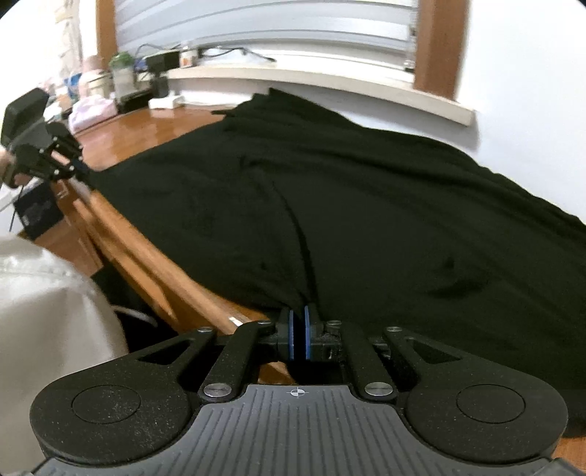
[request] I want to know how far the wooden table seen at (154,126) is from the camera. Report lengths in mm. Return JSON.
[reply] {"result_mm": 556}
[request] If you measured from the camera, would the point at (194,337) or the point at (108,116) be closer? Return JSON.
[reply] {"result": "point at (194,337)"}
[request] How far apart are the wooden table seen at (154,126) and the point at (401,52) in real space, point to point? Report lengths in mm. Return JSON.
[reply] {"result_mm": 580}
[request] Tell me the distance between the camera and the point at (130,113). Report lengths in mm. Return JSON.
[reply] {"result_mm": 686}
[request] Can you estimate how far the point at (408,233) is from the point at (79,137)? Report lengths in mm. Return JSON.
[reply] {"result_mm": 913}
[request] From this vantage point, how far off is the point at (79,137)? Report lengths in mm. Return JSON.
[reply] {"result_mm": 585}
